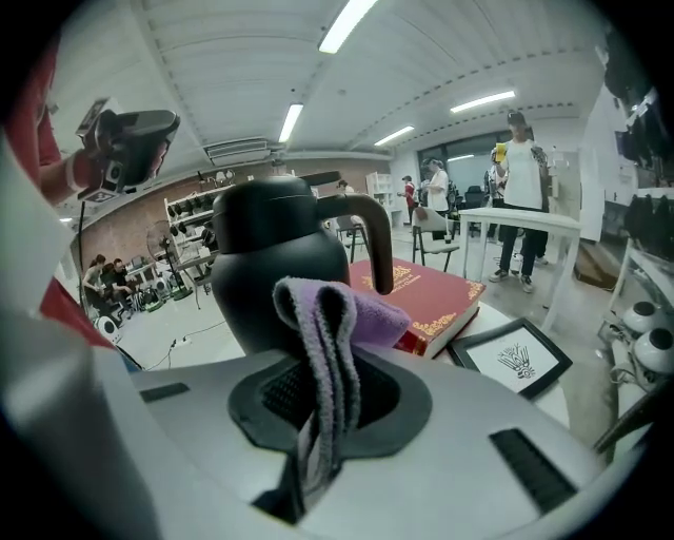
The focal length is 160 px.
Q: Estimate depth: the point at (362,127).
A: 3.230 meters.
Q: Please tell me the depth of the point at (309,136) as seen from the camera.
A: Approximately 3.384 meters.
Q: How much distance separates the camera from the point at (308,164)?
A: Approximately 4.093 meters.
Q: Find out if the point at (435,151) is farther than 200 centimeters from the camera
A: Yep
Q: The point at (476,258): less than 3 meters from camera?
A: Yep
